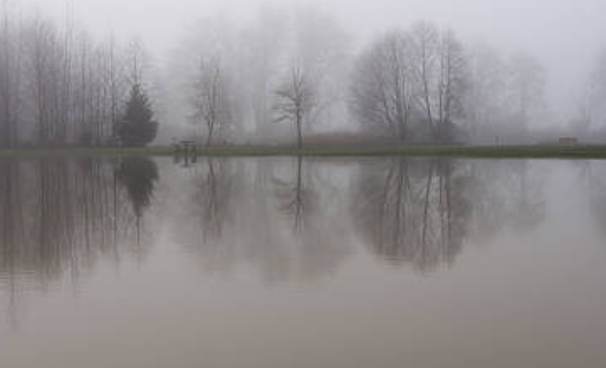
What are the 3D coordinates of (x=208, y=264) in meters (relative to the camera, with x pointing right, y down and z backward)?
(-1.24, 1.08, -9.31)

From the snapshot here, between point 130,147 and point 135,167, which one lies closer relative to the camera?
point 135,167

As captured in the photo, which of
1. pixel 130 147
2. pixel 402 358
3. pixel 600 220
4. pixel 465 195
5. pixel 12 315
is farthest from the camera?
pixel 130 147

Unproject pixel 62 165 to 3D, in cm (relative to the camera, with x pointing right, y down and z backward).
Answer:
(-1273, -94, -3827)

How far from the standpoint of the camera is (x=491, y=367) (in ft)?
16.6

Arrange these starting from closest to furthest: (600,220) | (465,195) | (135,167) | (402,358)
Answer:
(402,358) < (600,220) < (465,195) < (135,167)

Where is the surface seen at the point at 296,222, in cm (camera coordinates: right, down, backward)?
(-12, 75, -1336)

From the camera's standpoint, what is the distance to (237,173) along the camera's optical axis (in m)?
29.9

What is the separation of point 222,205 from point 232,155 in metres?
37.5

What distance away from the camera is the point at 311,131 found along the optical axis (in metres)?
69.4

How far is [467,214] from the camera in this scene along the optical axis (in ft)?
46.9

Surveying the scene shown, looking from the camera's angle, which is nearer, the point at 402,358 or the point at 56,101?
the point at 402,358

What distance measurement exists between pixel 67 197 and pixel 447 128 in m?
45.3

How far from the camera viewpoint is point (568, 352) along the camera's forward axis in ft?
17.7

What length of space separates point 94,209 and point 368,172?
15.8 metres

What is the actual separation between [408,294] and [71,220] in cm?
845

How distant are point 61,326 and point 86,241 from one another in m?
5.04

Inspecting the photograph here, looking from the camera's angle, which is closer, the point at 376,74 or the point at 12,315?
the point at 12,315

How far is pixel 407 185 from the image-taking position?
21825 mm

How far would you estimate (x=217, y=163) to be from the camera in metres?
40.6

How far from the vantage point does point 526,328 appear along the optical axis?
6059mm

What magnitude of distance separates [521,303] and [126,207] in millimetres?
11257

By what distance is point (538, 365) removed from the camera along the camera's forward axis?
16.7 ft
